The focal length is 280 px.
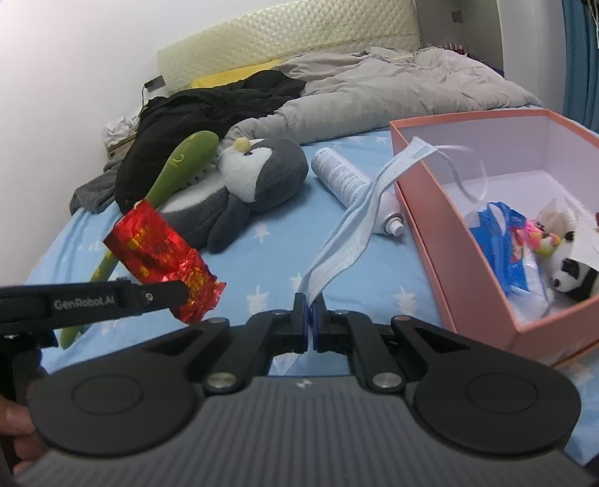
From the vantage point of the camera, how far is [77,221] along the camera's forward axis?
0.716 m

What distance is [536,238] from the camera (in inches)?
8.62

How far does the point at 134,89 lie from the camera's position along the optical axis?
1583 millimetres

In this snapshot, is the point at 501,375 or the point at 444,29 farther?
the point at 444,29

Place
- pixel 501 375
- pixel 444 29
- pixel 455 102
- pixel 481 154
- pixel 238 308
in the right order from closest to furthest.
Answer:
pixel 501 375
pixel 238 308
pixel 481 154
pixel 455 102
pixel 444 29

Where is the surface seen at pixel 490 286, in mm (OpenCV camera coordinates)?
(106, 25, 129)

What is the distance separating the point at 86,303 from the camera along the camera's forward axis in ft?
0.311

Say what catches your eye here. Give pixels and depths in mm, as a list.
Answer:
- blue face mask (349, 232): 129 mm

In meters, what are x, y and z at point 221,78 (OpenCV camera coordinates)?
(-0.500, -1.041, 1.517)

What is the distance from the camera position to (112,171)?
34.65 inches

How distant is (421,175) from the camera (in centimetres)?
25.0

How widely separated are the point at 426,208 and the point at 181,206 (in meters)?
0.323

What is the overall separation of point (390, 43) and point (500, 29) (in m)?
0.766

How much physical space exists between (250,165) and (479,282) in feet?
1.130

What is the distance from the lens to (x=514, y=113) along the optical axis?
1.007 ft

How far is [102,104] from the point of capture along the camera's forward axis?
55.68 inches

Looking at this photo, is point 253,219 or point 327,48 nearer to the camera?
point 253,219

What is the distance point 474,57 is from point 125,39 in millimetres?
2492
